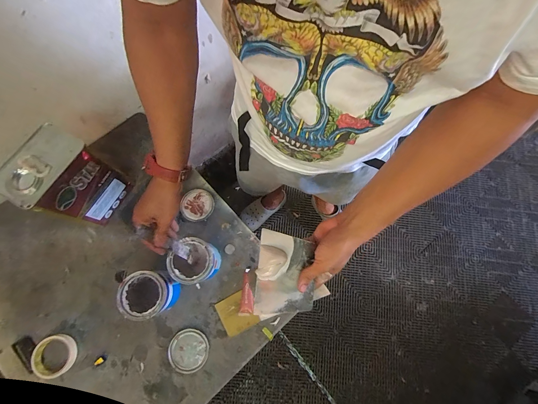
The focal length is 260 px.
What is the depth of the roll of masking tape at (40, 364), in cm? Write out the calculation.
Endpoints: (30, 356), (77, 356)
Real span ≈ 11.5 cm
Span in pixels = 77 - 30 = 47 px
Depth = focal length · real span / span in pixels = 260 · 11.5 / 47 = 63.6 cm
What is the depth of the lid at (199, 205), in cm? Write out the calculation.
Endpoints: (180, 205), (214, 205)
Real span ≈ 10.2 cm
Span in pixels = 214 - 180 = 34 px
Depth = focal length · real span / span in pixels = 260 · 10.2 / 34 = 78.0 cm
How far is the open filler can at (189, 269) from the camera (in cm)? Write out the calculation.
Endpoints: (165, 261), (221, 261)
Real span ≈ 14.2 cm
Span in pixels = 221 - 165 = 56 px
Depth = focal length · real span / span in pixels = 260 · 14.2 / 56 = 65.9 cm
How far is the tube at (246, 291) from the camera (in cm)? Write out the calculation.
Endpoints: (250, 268), (243, 315)
Real span ≈ 12.7 cm
Span in pixels = √((250 - 243)² + (315 - 268)²) = 48 px
Depth = focal length · real span / span in pixels = 260 · 12.7 / 48 = 68.8 cm
